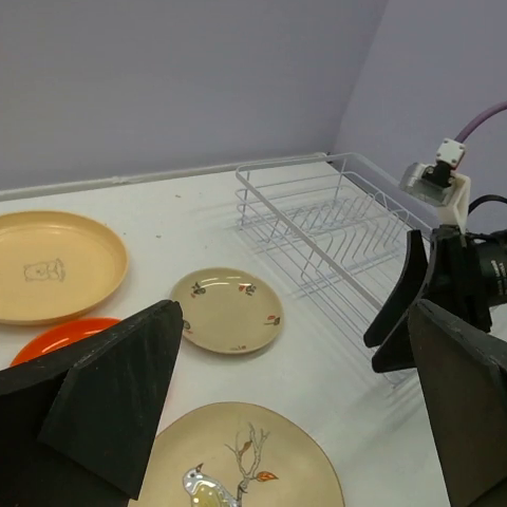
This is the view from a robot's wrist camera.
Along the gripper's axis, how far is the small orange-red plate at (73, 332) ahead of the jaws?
about 0.141 metres
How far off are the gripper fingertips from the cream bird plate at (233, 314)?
about 0.418 metres
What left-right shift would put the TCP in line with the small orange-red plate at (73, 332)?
0.253 metres to the left
